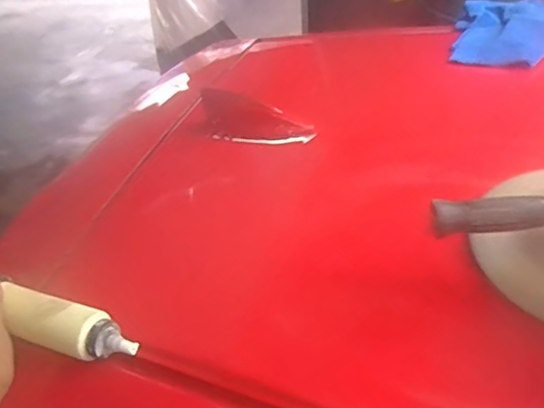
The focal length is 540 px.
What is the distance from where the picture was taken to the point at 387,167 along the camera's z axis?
70.6 cm

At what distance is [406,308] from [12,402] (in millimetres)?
438

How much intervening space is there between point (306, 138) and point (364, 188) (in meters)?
0.149

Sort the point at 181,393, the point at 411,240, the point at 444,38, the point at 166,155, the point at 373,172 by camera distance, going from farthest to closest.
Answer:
the point at 444,38, the point at 166,155, the point at 373,172, the point at 411,240, the point at 181,393

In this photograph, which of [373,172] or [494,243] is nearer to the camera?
[494,243]

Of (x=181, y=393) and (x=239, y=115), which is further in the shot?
(x=239, y=115)

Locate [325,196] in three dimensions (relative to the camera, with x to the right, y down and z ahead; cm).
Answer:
(6.8, -0.9, 69.6)

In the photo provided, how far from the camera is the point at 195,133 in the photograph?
2.839ft

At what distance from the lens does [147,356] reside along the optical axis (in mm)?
570

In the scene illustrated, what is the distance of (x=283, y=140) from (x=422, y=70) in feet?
0.976

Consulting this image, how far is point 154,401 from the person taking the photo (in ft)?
1.812

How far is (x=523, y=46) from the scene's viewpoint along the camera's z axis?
36.01 inches

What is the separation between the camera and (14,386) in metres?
0.586

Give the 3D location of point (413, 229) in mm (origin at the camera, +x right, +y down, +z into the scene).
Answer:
(163, 29, 628)

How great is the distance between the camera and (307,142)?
0.795 metres

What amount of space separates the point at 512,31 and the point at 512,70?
107 mm

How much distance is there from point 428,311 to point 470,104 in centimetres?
39.3

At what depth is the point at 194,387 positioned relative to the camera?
21.28 inches

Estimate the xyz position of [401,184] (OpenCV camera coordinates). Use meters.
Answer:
(0.162, -0.025, 0.680)

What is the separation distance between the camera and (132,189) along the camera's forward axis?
77.9cm

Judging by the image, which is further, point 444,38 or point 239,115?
point 444,38

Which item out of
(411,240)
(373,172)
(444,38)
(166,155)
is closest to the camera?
(411,240)

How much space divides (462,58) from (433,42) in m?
0.120
